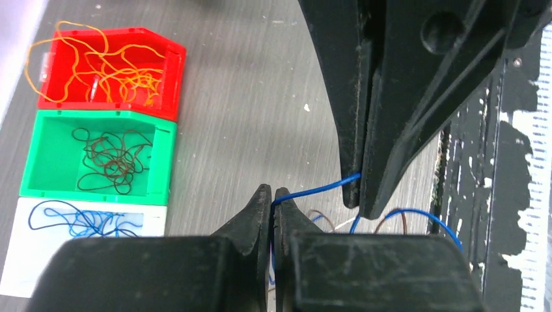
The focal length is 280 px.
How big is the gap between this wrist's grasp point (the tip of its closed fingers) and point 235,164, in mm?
276

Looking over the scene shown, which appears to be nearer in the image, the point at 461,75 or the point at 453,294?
the point at 453,294

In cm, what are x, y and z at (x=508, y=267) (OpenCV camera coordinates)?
(29.3, 13.8, 35.0)

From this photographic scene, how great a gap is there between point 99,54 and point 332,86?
0.436 metres

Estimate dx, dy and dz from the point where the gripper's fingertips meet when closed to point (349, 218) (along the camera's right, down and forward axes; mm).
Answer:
(105, 65, 238)

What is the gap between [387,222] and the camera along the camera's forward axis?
1.248 feet

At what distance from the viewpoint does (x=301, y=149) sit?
1.350 feet

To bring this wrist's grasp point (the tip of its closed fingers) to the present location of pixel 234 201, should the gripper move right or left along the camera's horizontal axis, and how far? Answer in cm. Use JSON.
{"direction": "left", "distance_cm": 5.7}

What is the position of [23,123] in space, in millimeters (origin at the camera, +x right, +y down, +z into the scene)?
(-433, -59, 477)

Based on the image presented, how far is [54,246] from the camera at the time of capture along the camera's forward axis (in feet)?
1.337

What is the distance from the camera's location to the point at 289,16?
1.480 ft

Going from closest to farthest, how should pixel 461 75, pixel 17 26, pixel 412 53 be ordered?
pixel 412 53 < pixel 461 75 < pixel 17 26

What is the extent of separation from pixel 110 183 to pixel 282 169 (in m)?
0.268

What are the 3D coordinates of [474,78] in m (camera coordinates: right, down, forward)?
(0.076, -0.030, 0.106)

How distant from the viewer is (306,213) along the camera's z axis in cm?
39.6

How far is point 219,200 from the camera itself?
1.356ft

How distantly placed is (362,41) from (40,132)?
46.1cm

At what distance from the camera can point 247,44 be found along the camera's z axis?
0.452 metres

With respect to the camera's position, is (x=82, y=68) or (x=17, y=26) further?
(x=17, y=26)

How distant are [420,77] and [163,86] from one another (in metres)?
0.397

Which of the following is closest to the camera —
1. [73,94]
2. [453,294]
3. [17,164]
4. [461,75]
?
[453,294]

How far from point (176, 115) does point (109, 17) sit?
0.824ft

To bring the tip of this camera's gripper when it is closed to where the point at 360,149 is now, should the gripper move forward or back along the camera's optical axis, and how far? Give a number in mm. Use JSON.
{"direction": "back", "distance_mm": 48}

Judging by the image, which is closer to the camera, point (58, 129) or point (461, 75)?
point (461, 75)

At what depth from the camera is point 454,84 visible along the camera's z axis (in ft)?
0.311

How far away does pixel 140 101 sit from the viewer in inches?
17.53

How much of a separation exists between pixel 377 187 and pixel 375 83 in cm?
4.0
